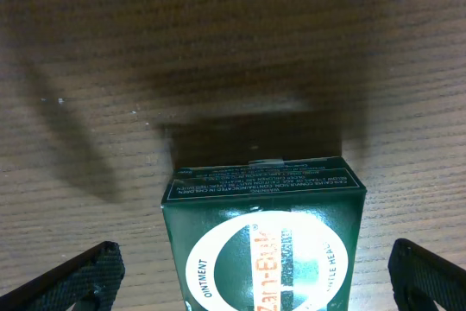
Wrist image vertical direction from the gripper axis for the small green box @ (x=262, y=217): up
